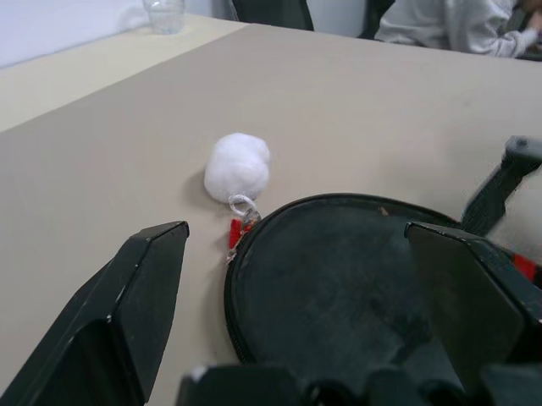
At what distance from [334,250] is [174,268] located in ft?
0.515

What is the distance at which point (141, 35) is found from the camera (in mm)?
653

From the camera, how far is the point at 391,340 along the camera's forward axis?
0.602ft

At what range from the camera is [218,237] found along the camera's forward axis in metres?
0.251

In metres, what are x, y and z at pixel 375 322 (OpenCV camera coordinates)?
(0.060, 0.068, 0.192)

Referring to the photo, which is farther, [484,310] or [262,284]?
[262,284]

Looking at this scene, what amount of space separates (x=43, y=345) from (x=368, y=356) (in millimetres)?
161

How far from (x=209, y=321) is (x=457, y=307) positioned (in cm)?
15.5

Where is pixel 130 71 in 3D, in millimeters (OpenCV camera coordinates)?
(-214, -205, 510)

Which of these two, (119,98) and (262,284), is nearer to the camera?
(262,284)

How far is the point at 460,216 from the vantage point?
0.871 feet

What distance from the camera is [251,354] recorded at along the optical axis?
176mm

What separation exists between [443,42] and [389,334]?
959 millimetres

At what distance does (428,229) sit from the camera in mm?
92

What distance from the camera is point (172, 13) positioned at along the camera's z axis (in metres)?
0.732

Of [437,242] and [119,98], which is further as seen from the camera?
[119,98]

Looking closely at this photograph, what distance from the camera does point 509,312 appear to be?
6.1cm

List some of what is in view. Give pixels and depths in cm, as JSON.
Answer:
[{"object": "white fluffy ball", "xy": [238, 165], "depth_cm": 26.2}]
